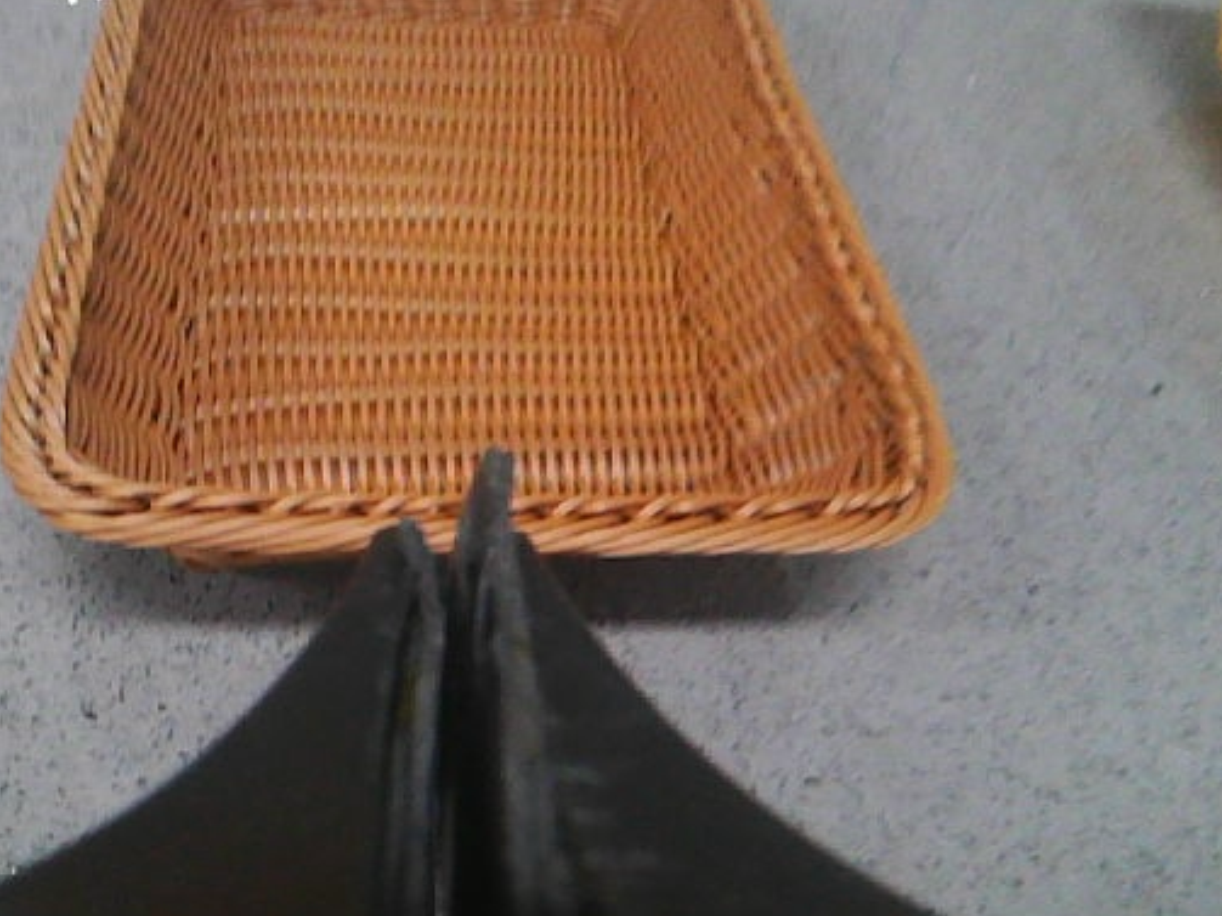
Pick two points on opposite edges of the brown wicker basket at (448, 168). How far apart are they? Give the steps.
Physical size ≈ 24.3 cm
Opposite edges: (54, 207), (851, 207)
Apparent size = 851 - 54 = 797 px
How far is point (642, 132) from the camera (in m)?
0.482
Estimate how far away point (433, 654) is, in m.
0.098
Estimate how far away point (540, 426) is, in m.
0.373
